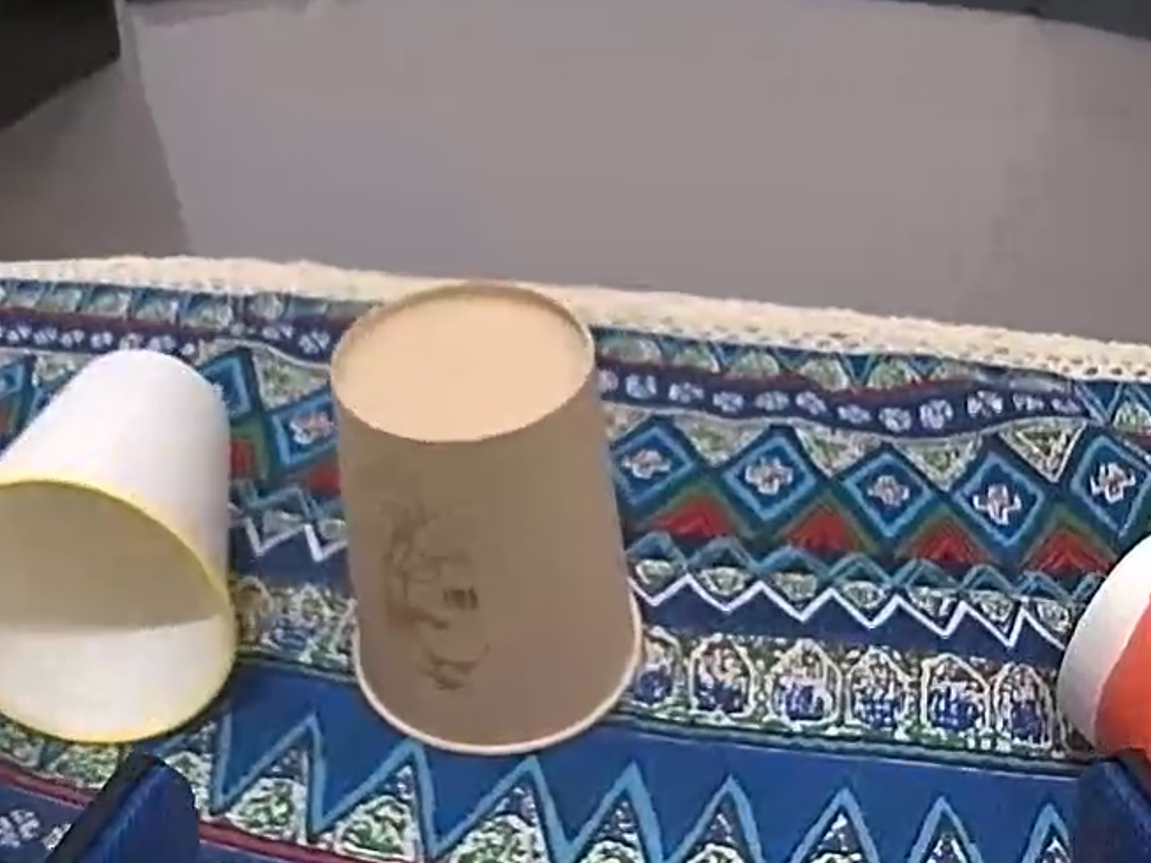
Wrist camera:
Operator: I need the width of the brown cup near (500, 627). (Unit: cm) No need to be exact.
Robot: Approximately 5 centimeters.
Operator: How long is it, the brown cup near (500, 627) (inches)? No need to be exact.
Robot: Approximately 4 inches.
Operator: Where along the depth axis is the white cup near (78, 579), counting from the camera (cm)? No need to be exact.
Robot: Approximately 22 centimeters.
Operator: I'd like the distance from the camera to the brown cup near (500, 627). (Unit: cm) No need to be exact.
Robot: Approximately 22 centimeters.
